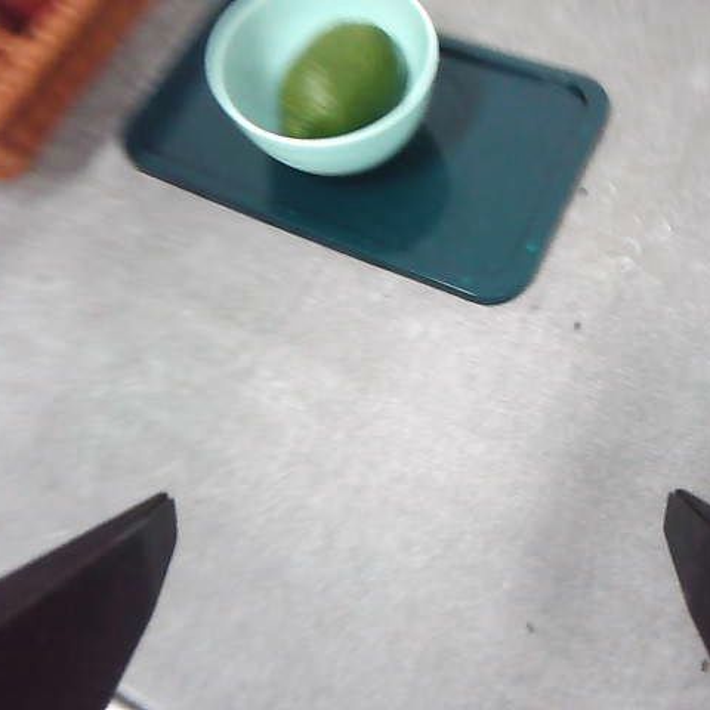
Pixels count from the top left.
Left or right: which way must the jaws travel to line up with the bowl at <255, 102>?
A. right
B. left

B

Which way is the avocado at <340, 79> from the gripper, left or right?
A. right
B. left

B

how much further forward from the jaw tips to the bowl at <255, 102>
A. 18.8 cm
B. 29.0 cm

B

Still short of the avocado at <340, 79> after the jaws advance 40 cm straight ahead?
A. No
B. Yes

A

